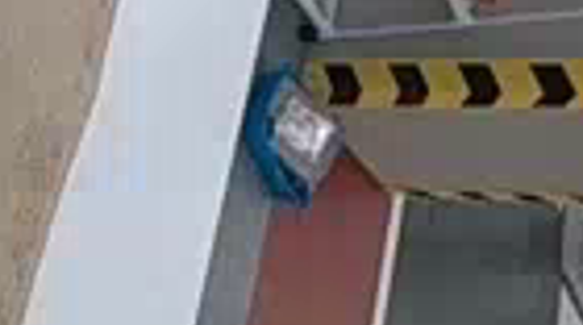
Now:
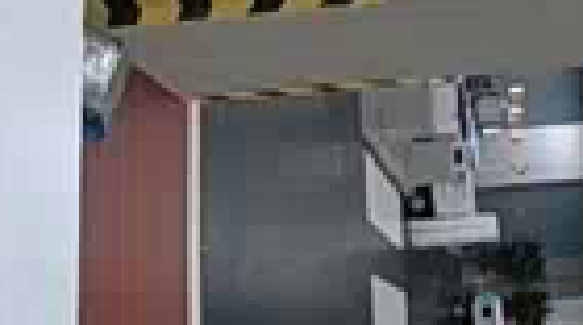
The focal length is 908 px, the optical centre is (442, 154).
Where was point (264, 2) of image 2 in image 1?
[479, 95]
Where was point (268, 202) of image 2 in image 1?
[456, 314]
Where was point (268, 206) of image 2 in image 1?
[455, 318]
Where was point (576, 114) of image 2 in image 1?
out of view
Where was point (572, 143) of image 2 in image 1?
out of view
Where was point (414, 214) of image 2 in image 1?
out of view
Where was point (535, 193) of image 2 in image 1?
out of view
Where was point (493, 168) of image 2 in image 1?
out of view
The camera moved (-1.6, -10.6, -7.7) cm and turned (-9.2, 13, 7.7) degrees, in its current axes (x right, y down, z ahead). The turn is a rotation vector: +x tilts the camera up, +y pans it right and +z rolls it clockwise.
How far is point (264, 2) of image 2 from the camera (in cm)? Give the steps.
In image 1: (479, 95)
Lens distortion: small
With the camera's turn undone = (479, 95) rotated by (9.2, -13, -7.7) degrees = (251, -47)
Parallax in y = -47 - 2 = -49 px
Pixels from centre = -47 - 154 = -201 px
Depth = (focal length * move down - pixels from centre * move ahead) / parallax = (908 * (-10.6) - (-201) * (-7.7)) / (-49) = (-9624.8 - 1547.7) / (-49) = -11172.5 / (-49) = 228.0 cm
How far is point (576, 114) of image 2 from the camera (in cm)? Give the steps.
In image 1: out of view, so can't triangulate
Estimated depth ≈ 1236.5 cm
